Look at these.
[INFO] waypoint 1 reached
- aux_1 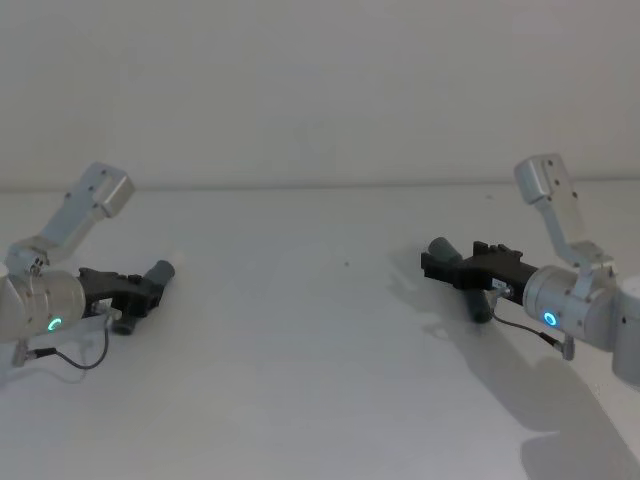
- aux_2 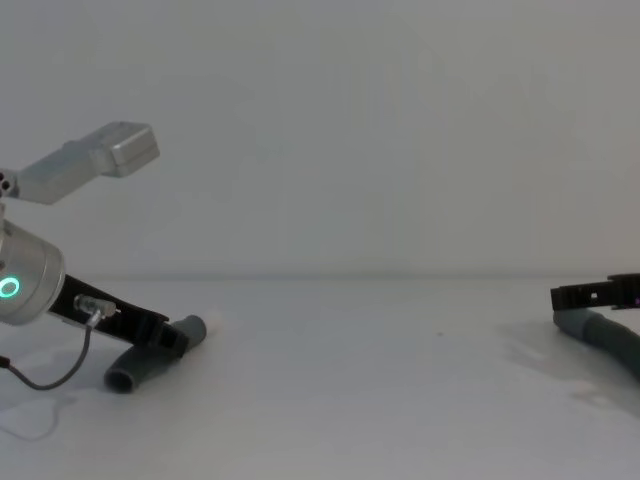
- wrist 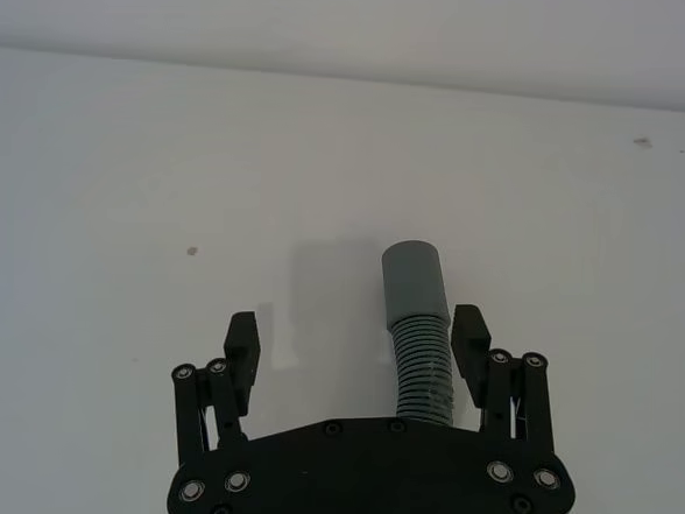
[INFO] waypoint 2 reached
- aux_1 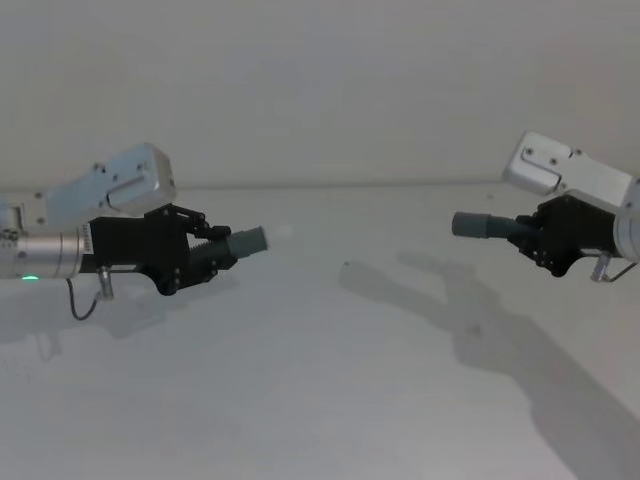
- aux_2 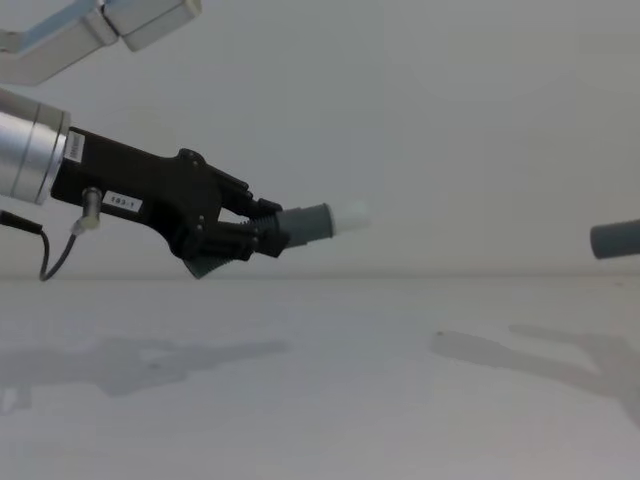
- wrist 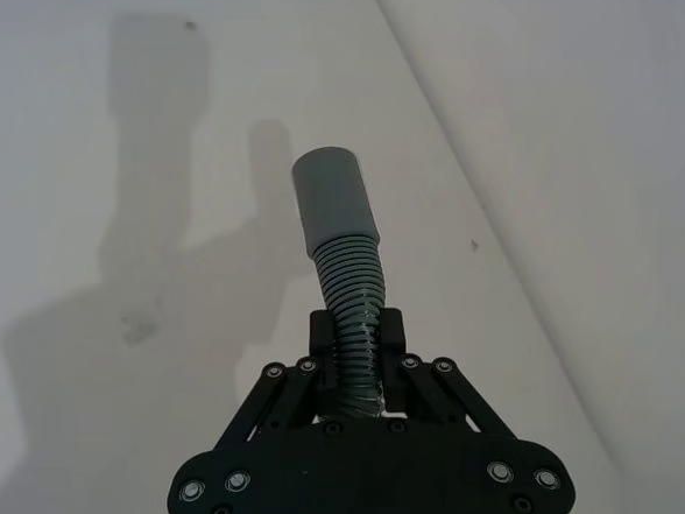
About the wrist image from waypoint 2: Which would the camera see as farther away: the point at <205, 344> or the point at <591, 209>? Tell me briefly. My answer is the point at <591, 209>.
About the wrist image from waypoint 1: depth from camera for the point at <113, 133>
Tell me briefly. Close to 12.2 inches.
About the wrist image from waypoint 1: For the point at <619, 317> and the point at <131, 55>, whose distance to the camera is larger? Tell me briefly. It would be the point at <131, 55>.
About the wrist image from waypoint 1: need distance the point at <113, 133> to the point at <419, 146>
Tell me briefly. The distance is about 8.1 inches.
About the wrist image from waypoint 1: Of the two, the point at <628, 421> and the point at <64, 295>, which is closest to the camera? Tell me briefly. The point at <628, 421> is the nearer one.
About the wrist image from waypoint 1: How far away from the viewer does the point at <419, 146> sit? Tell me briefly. Close to 10.8 inches.
